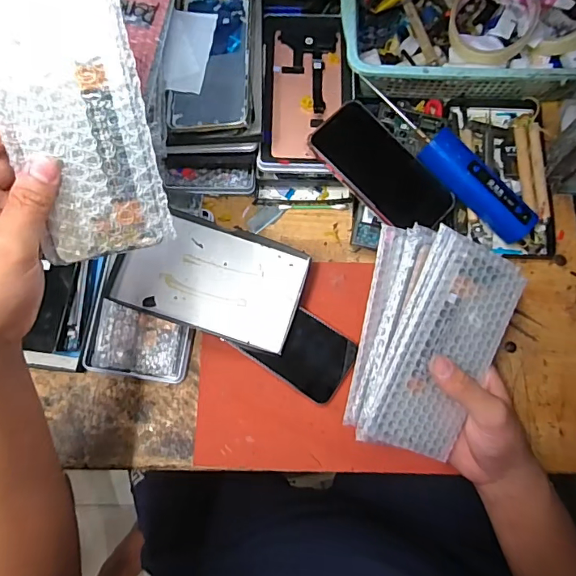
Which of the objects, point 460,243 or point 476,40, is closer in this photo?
point 460,243

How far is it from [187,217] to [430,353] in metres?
0.266

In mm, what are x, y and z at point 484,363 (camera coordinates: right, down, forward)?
(164, 63, 382)

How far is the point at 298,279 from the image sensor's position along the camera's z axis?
45.6 cm

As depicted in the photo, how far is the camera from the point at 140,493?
2.078 ft

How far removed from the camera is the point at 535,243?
18.68 inches

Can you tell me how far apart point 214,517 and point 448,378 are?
15.18 inches

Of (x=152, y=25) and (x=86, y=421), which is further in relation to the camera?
(x=86, y=421)

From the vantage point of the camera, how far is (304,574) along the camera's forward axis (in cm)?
37.7

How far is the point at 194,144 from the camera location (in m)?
0.437

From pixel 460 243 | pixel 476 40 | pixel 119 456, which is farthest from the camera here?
pixel 476 40

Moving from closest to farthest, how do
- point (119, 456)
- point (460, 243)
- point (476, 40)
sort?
point (460, 243) < point (119, 456) < point (476, 40)

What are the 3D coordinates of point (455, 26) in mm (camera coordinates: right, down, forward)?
(176, -275, 481)

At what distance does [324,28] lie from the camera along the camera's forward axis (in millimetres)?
495

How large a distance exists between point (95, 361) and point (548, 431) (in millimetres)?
440

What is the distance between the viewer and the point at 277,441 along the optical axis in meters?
0.434

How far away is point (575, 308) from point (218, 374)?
14.38 inches

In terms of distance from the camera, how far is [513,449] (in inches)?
14.10

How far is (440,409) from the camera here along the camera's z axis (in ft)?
1.224

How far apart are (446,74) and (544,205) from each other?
0.164 m

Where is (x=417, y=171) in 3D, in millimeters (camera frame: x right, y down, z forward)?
(132, -118, 468)

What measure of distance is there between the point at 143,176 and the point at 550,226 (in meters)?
0.401

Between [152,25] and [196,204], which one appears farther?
[196,204]
